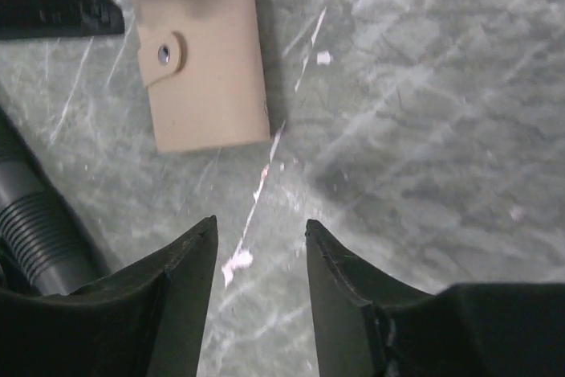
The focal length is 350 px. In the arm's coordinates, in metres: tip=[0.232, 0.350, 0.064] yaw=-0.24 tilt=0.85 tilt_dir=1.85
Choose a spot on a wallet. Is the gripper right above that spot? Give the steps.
Wallet: pixel (200, 57)
Where the gripper would land: (308, 204)
Error right in the image ≈ -0.050 m
Error up in the image ≈ 0.077 m
Image right, in the arm's axes = (cos(yaw), sin(yaw)) = (cos(-0.24), sin(-0.24)) = (0.971, -0.238)
Image up, in the arm's axes = (-sin(yaw), cos(yaw)) = (0.238, 0.971)
Move = error right × image right + error up × image up = -0.050 × (0.971, -0.238) + 0.077 × (0.238, 0.971) = (-0.030, 0.087) m
New position = tip + move = (0.232, 0.350) + (-0.030, 0.087) = (0.202, 0.437) m
Distance to move = √((-0.030)² + 0.087²) = 0.092 m
Lined up (within 0.02 m)? 0.092 ≥ 0.02, so no
